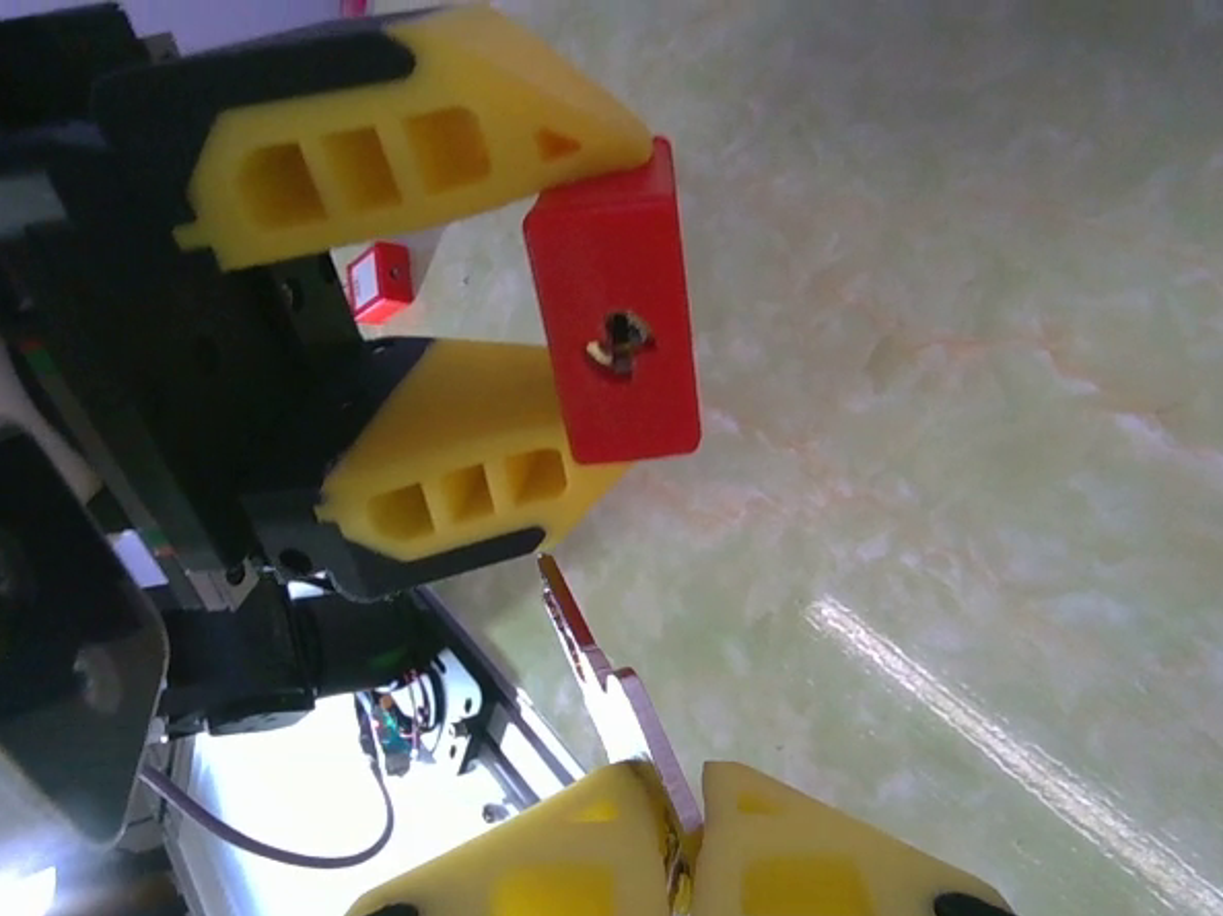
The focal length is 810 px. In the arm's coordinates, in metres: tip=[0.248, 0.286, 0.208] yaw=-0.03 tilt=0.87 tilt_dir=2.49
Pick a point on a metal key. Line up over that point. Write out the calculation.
Metal key: at (591, 659)
Going straight down, the gripper lands at: (1137, 625)
Gap right in the image ≈ -0.011 m
Gap up in the image ≈ 0.017 m, after correcting for the viewing angle (in raw pixels, the point is below the landing spot)
Image right, in the arm's axes = (cos(yaw), sin(yaw)) = (cos(-0.03), sin(-0.03)) = (1.000, -0.030)
Image up, in the arm's axes = (-sin(yaw), cos(yaw)) = (0.030, 1.000)
Move = gap right × image right + gap up × image up = -0.011 × (1.000, -0.030) + 0.017 × (0.030, 1.000) = (-0.010, 0.017) m
Target = tip + move = (0.248, 0.286) + (-0.010, 0.017) = (0.238, 0.303) m
Distance to move = √((-0.010)² + 0.017²) = 0.01972 m
Lined up before moving (within 0.02 m)? 0.01972 < 0.02, so yes
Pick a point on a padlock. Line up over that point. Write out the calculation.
Padlock: at (614, 330)
Going straight down, the gripper lands at: (1137, 625)
Gap right in the image ≈ -0.018 m
Gap up in the image ≈ 0.060 m
Image right, in the arm's axes = (cos(yaw), sin(yaw)) = (cos(-0.03), sin(-0.03)) = (1.000, -0.030)
Image up, in the arm's axes = (-sin(yaw), cos(yaw)) = (0.030, 1.000)
Move = gap right × image right + gap up × image up = -0.018 × (1.000, -0.030) + 0.060 × (0.030, 1.000) = (-0.016, 0.061) m
Target = tip + move = (0.248, 0.286) + (-0.016, 0.061) = (0.232, 0.347) m
Distance to move = √((-0.016)² + 0.061²) = 0.063 m
Lined up before moving (within 0.02 m)? 0.063 ≥ 0.02, so no
